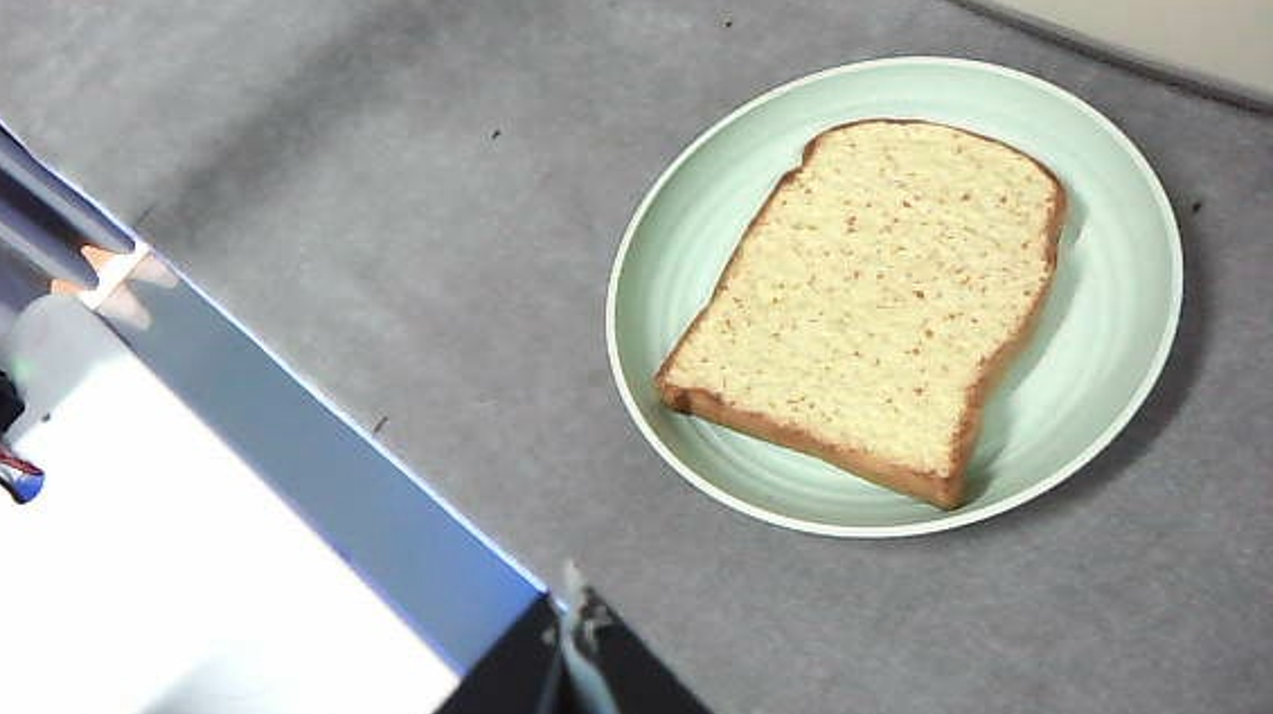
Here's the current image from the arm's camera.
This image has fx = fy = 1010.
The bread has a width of 110mm.
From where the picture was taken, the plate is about 350mm away.
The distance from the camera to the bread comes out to 367mm.
